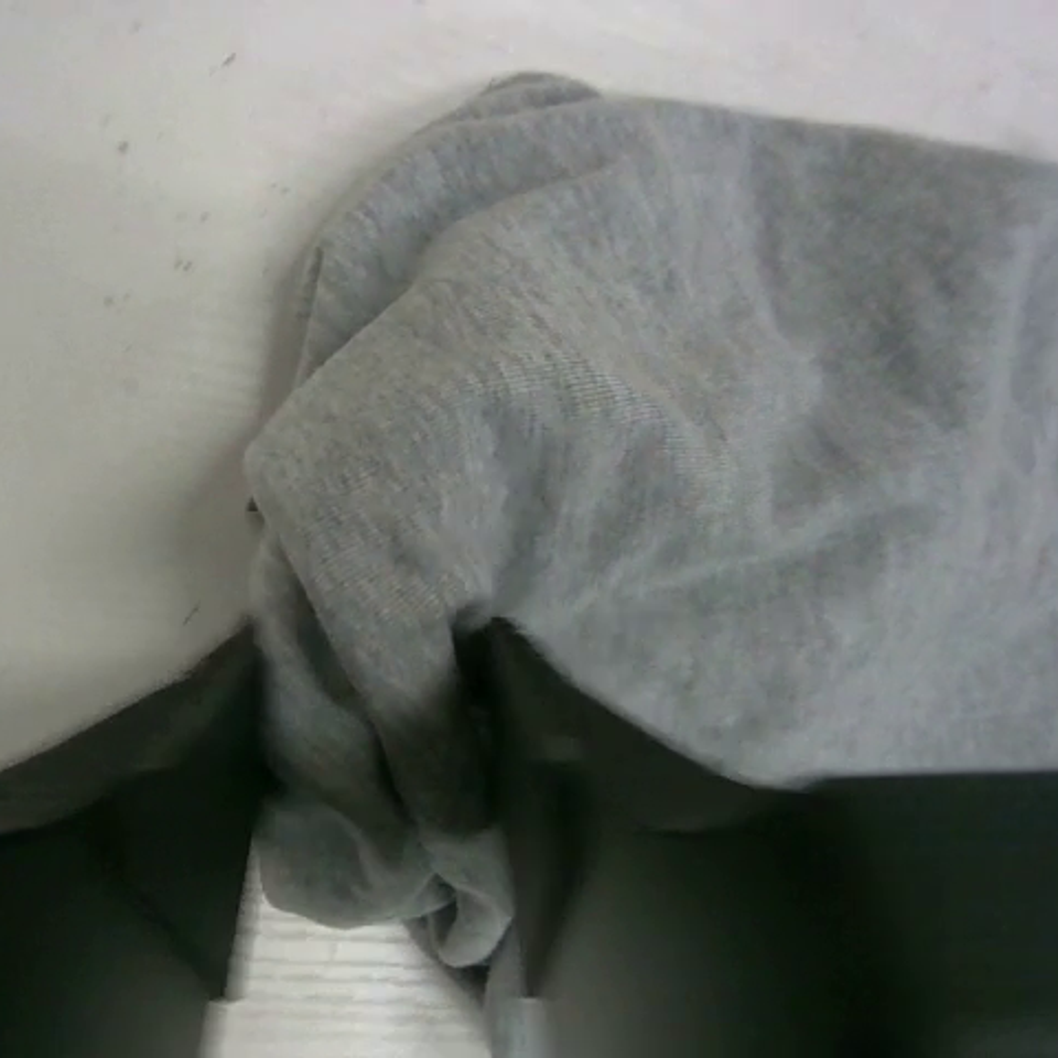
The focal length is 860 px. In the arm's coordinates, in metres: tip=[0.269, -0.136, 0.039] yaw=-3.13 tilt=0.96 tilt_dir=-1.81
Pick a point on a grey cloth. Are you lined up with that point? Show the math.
Grey cloth: pixel (737, 402)
Going straight down, the gripper lands at: (377, 637)
Offset right in the picture ~ 0.078 m
Offset up in the picture ~ 0.046 m
Picture right, in the arm's axes = (cos(yaw), sin(yaw)) = (cos(-3.13), sin(-3.13)) = (-1.000, -0.012)
Picture up, in the arm's axes = (-sin(yaw), cos(yaw)) = (0.012, -1.000)
Move = offset right * picture right + offset up * picture up = 0.078 * (-1.000, -0.012) + 0.046 * (0.012, -1.000) = (-0.077, -0.047) m
New position = tip + move = (0.269, -0.136) + (-0.077, -0.047) = (0.192, -0.183) m
Distance to move = sqrt((-0.077)**2 + (-0.047)**2) = 0.090 m
Lined up (within 0.02 m)? 0.090 >= 0.02, so no
